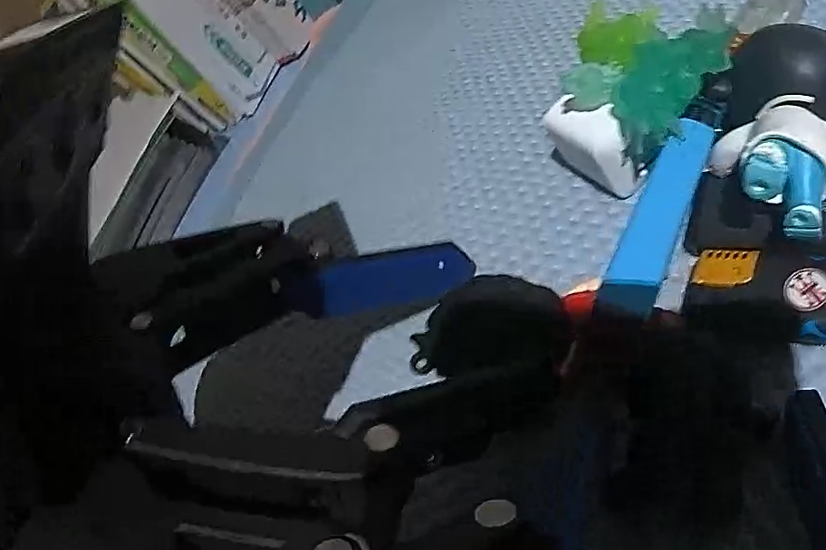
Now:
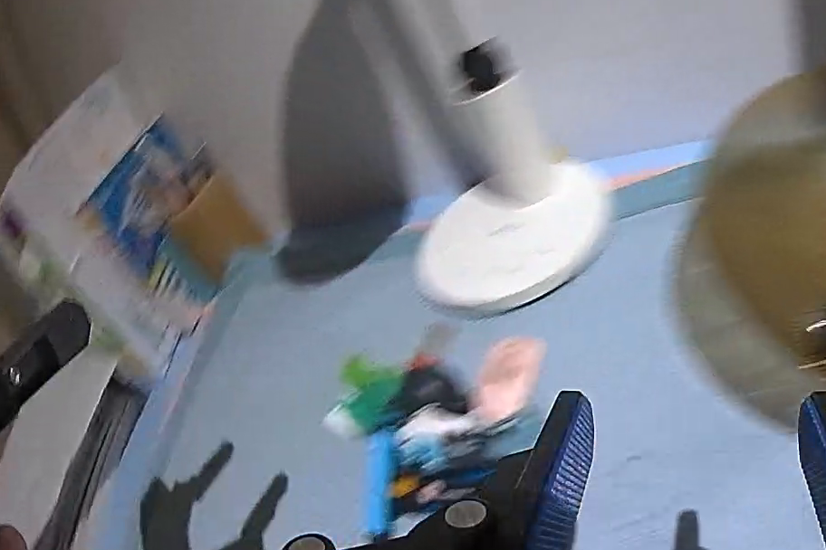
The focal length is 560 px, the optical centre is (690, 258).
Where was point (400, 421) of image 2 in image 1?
[726, 124]
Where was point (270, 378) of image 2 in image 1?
[413, 83]
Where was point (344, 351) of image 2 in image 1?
[562, 34]
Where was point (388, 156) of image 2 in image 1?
out of view
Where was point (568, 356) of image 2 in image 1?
out of view
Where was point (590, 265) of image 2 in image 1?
out of view
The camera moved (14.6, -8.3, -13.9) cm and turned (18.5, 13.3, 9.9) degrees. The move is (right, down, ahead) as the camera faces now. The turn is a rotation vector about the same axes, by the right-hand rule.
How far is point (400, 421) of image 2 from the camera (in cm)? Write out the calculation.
In image 1: (726, 124)
Lens distortion: too large to triangulate
Depth by eye ≈ 28.9 cm
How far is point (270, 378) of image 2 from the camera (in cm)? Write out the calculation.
In image 1: (413, 83)
Lens distortion: too large to triangulate
Depth by eye ≈ 36.3 cm
